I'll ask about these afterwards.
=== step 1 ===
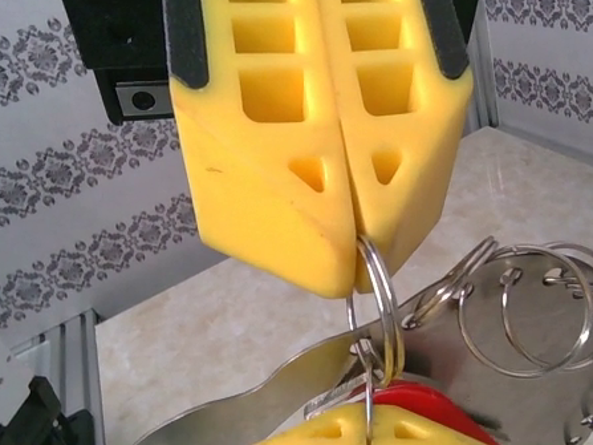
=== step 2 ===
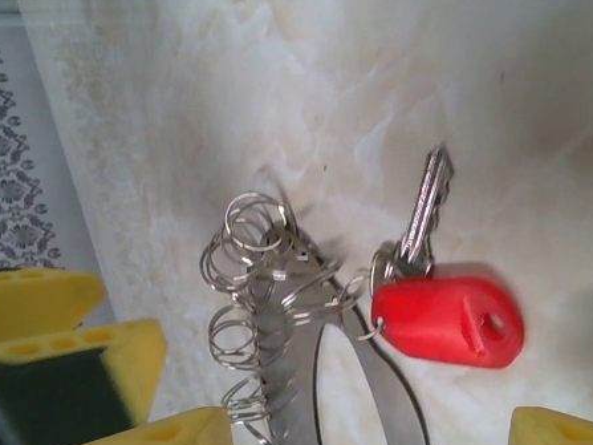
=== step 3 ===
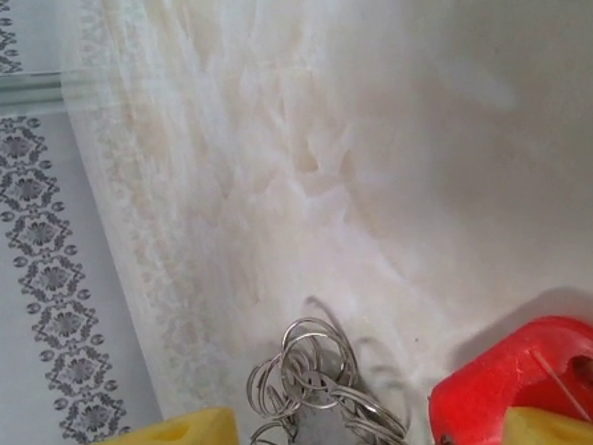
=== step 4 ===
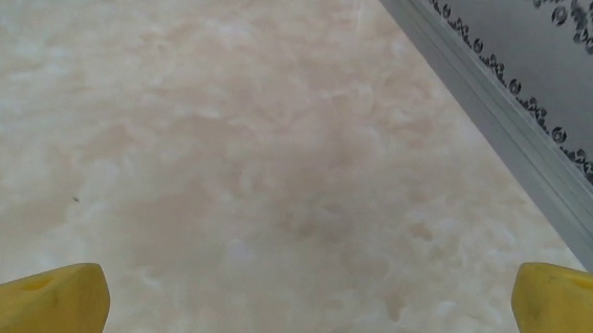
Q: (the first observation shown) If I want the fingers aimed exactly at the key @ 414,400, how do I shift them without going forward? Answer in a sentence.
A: To center the key @ 414,400 on the tool axis, the gripper moves 0.008m right and 0.000m up.
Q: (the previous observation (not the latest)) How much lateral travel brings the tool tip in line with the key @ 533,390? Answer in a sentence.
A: The sideways correction needed to align the end effector with the key @ 533,390 is 0.027m right.
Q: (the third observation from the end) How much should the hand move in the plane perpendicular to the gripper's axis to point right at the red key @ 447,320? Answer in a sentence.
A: Depth aside, aligning with the red key @ 447,320 needs a move of 0.018m right and 0.004m up.
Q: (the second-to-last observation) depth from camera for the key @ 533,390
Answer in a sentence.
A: The image puts the key @ 533,390 at a depth of 0.087m.
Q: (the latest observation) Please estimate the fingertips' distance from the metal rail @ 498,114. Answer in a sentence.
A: The straight-line distance between the gripper tips and the metal rail @ 498,114 is 0.288m.
